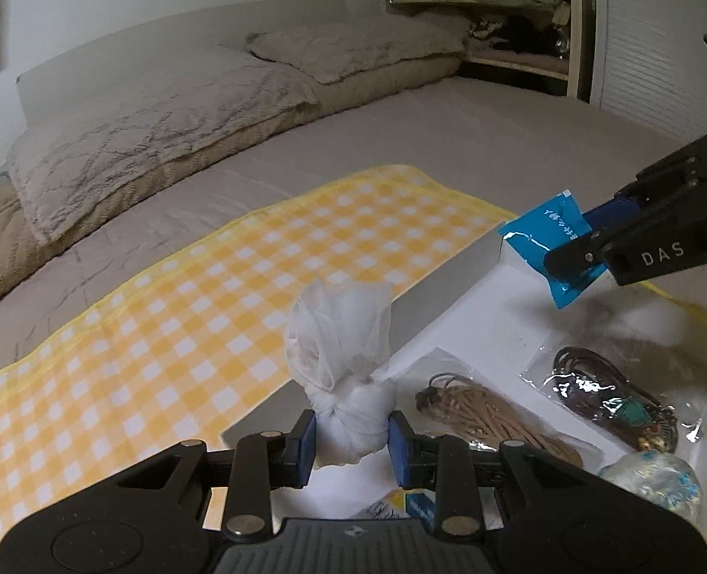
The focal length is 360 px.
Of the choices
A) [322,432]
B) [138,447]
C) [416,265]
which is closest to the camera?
[322,432]

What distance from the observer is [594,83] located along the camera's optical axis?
0.905m

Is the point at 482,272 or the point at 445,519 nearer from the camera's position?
the point at 445,519

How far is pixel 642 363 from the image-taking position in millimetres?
217

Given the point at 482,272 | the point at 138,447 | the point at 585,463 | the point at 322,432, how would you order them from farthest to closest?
the point at 482,272 > the point at 138,447 > the point at 585,463 > the point at 322,432

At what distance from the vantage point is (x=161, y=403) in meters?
0.257

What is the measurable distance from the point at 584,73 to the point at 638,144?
423 millimetres

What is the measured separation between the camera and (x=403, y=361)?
266mm

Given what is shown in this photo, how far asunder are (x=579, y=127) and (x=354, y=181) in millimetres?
686

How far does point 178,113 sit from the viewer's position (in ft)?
2.116

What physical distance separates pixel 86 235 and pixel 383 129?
0.631 metres

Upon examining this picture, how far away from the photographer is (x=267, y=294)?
346mm

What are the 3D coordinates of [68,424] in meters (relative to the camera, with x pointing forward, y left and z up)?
(0.239, 0.263, -0.115)

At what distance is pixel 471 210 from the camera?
449 mm

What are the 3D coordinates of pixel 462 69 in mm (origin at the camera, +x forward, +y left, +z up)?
(1208, -422, 872)

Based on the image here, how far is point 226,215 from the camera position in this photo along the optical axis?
48.7 cm

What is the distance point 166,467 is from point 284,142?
29.52 inches

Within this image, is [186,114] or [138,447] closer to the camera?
[138,447]

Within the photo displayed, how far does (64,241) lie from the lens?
0.505 meters

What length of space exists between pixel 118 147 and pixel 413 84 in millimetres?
867

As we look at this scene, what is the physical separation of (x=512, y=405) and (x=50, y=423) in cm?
40.1

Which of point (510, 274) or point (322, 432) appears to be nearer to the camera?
point (322, 432)

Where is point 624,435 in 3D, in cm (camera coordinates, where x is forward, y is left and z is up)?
(18.3, -18.7, -9.4)
